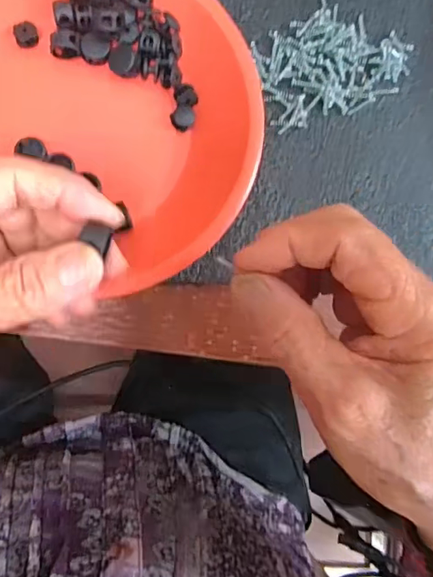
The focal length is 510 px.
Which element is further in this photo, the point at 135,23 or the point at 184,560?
the point at 184,560

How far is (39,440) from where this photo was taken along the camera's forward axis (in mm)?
400

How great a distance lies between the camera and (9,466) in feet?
1.144

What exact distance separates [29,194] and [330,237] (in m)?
0.108

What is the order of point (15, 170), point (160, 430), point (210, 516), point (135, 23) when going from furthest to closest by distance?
point (160, 430)
point (210, 516)
point (135, 23)
point (15, 170)

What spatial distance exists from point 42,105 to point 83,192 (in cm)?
13.3

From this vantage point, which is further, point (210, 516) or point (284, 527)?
point (284, 527)

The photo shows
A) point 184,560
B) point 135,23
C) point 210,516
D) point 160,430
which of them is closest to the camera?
point 135,23

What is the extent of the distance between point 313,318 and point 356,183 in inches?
6.11

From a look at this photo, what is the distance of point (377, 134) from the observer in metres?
0.325

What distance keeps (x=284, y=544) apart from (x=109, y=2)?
402 mm

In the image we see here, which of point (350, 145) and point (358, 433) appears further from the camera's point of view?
point (350, 145)

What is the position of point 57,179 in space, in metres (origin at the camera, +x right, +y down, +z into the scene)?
(-0.058, -0.040, 0.178)

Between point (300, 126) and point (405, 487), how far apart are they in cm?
20.8

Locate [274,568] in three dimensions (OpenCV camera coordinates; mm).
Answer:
(36, 180, 351)

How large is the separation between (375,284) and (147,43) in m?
0.194

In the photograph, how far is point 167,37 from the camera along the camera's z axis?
277mm

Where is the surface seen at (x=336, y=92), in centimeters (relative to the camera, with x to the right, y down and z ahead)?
(7.4, -12.2, 31.3)

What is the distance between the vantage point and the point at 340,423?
0.596ft

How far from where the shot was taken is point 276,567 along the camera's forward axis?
1.173ft

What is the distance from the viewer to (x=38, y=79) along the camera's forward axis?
0.279 meters

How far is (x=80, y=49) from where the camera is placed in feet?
0.891

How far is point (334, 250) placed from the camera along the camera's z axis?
182 mm
